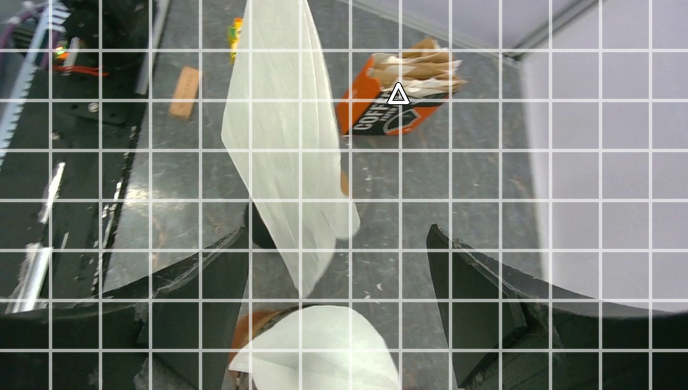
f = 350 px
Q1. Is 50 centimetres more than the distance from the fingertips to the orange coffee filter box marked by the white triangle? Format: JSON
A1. {"answer": true}

